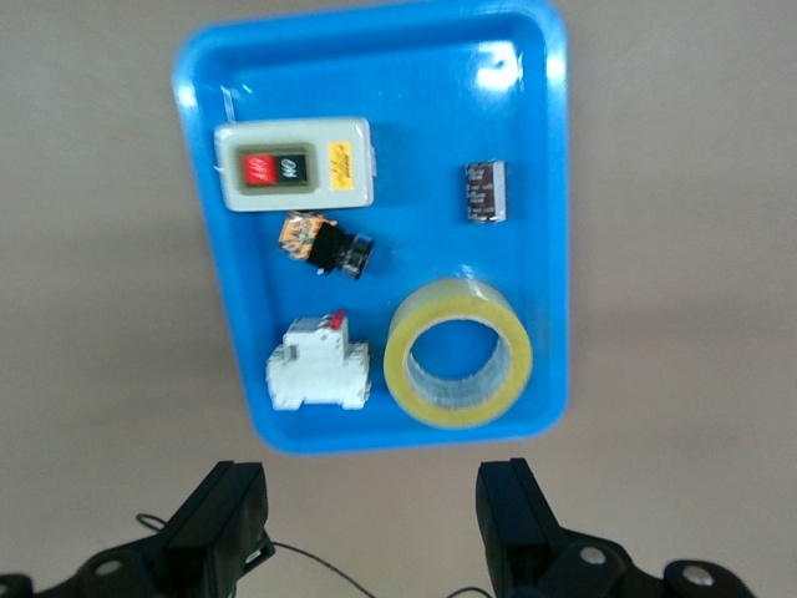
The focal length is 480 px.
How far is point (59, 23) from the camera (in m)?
0.341
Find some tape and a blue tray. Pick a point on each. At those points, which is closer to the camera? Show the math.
Tape: at (468, 401), depth ≈ 38.9 cm
Blue tray: at (457, 81), depth ≈ 34.9 cm
Depths: 34.9 < 38.9
Closer: blue tray
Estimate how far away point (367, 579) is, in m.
0.506
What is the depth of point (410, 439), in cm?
41.7
